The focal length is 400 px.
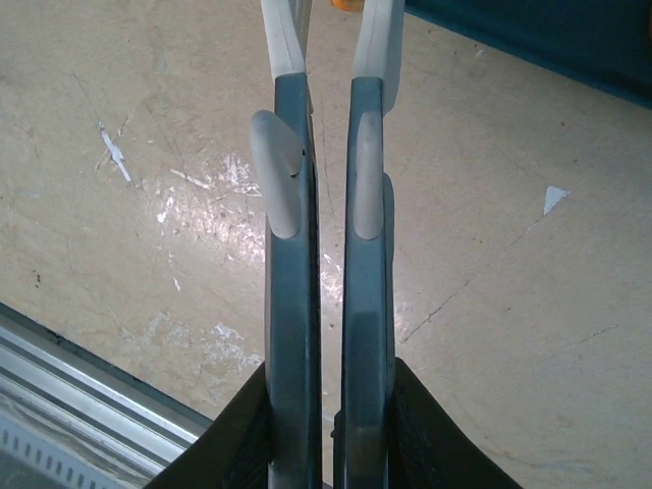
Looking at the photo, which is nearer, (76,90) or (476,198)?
(476,198)

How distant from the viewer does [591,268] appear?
194 mm

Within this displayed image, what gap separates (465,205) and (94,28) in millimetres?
222

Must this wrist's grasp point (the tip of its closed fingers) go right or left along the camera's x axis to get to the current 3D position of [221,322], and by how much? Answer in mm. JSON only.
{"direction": "left", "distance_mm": 68}

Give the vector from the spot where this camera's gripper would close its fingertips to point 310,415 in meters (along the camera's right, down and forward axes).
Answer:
(-0.004, -0.001, -0.023)

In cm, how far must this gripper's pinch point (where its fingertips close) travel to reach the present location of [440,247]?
13.1

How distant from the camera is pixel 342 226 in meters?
0.218

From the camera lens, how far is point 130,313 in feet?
0.885

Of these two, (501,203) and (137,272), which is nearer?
(501,203)

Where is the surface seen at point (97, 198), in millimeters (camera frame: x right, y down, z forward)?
(-144, -28, 249)

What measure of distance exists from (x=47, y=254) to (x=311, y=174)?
0.887 feet

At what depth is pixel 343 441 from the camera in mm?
72

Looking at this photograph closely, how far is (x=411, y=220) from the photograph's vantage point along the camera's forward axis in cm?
20.8

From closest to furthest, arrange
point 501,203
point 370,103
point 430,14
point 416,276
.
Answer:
point 370,103 → point 430,14 → point 501,203 → point 416,276

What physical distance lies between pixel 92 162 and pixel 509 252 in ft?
0.807

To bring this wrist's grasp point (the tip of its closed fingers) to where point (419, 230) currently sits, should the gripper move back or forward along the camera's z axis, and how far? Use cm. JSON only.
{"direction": "forward", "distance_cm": 11.3}

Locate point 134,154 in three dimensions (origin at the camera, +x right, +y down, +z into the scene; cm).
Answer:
(-11.3, -5.2, 23.4)

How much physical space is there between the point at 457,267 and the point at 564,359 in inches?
2.99

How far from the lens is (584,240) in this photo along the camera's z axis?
191mm

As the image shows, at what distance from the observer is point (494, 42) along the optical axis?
17.2 centimetres

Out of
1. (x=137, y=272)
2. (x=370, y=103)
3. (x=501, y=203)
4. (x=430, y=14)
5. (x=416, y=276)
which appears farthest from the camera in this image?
(x=137, y=272)

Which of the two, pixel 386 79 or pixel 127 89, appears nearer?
pixel 386 79

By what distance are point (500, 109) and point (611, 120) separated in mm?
47

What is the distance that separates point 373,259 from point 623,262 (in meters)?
0.177

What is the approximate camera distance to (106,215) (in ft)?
0.825

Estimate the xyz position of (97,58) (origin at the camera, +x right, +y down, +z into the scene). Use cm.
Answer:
(-12.9, -10.3, 22.2)

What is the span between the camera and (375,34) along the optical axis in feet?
0.283
